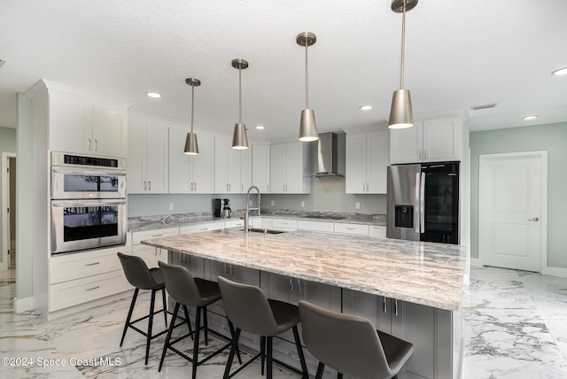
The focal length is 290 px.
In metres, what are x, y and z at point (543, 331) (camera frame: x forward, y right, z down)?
(2.81, 2.53, 1.39)

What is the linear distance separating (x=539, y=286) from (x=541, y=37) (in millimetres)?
3685

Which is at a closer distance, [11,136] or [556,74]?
[556,74]

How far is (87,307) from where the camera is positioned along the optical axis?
330 cm

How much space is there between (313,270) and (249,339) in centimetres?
123

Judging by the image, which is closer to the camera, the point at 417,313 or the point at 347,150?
the point at 417,313

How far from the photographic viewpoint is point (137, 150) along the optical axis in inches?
161

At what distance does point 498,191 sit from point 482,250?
1067mm

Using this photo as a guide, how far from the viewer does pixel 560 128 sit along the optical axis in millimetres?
4496

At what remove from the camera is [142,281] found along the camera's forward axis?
230 centimetres

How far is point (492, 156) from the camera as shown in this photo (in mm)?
4988

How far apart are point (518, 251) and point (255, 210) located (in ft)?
15.8

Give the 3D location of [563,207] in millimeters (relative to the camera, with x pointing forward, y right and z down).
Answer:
(4496, 4363, 283)

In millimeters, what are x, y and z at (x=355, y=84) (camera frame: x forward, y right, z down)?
(2902, 727, -1058)

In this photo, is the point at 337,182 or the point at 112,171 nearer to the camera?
the point at 112,171

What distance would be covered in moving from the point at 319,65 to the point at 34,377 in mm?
3262

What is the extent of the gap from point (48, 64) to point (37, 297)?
249 cm

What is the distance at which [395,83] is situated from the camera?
2.86m

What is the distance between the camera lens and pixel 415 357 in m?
1.63

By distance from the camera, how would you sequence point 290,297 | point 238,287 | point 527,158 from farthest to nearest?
point 527,158 > point 290,297 > point 238,287

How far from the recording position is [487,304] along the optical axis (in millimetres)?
3479

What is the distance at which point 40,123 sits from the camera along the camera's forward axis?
10.1 feet

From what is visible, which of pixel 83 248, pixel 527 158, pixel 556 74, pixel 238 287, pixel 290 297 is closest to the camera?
pixel 238 287
